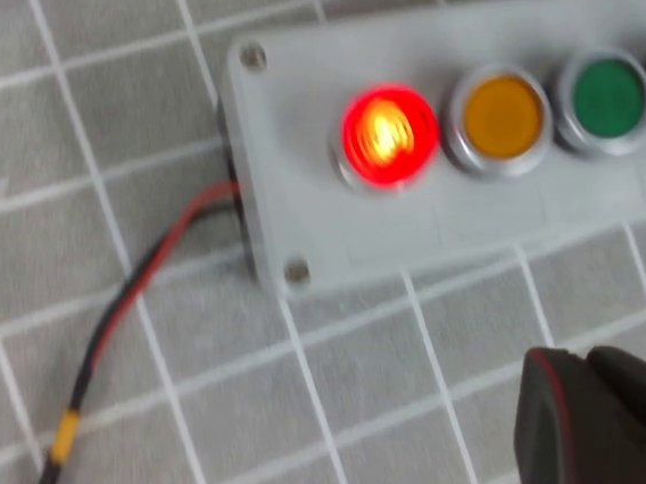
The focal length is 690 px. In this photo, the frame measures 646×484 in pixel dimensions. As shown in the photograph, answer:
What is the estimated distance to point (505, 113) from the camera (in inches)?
7.39

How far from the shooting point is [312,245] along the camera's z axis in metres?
0.19

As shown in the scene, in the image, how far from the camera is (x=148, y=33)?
248 mm

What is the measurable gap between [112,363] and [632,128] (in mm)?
180

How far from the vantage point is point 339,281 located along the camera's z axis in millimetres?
189

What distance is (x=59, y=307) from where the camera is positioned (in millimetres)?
236

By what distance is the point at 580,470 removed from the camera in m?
0.08

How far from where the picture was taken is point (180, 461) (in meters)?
0.24

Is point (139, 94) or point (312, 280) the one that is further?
point (139, 94)

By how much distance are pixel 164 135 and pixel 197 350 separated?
0.08 m

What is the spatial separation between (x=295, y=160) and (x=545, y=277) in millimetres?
131

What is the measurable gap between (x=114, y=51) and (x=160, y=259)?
7.6cm

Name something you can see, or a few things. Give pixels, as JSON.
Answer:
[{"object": "red-black wire", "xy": [127, 298]}]

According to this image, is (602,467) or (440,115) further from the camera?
(440,115)

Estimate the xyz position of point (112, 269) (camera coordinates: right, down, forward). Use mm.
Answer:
(-74, 10, 240)

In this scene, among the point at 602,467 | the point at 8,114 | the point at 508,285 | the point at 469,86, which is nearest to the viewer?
the point at 602,467

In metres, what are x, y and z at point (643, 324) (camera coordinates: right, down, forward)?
(0.127, 0.033, 0.278)

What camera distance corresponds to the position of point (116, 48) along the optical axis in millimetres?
246
